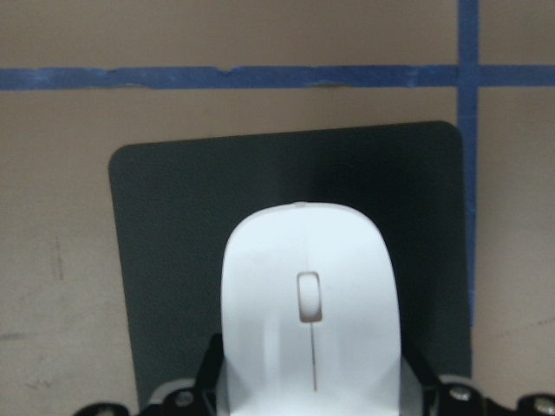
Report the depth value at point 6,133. about 18 cm
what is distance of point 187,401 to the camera about 11 cm
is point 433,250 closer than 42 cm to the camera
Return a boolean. true
